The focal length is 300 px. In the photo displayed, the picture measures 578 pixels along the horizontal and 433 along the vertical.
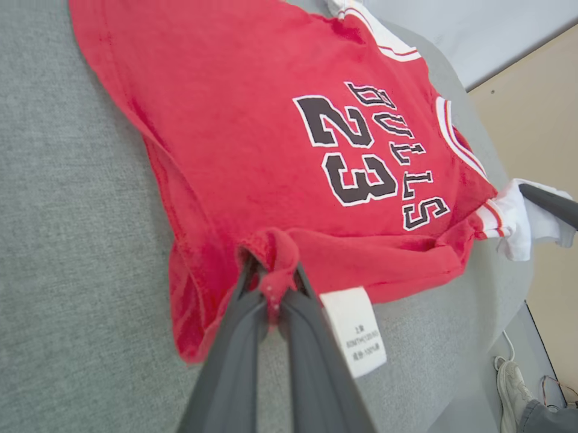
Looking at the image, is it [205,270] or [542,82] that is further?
[542,82]

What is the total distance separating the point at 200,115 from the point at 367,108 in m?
0.164

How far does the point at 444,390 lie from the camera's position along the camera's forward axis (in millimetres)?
240

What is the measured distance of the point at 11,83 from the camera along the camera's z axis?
0.397 ft

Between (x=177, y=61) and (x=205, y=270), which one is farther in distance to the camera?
(x=177, y=61)

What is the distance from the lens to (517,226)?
10.79 inches

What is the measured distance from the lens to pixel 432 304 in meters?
0.256

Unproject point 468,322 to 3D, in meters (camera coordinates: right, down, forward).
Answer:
(0.164, 0.097, 0.286)

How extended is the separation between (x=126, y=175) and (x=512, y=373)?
1.721 m

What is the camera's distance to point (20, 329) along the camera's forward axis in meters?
0.100

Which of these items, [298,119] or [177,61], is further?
[298,119]

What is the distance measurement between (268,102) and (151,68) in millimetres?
75

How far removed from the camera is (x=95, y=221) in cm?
12.4

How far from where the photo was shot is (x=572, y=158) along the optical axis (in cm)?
126.7

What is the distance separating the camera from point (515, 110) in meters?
1.373

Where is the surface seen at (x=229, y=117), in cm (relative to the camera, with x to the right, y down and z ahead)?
(-3.5, -5.9, 17.4)

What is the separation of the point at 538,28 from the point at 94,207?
1484 millimetres
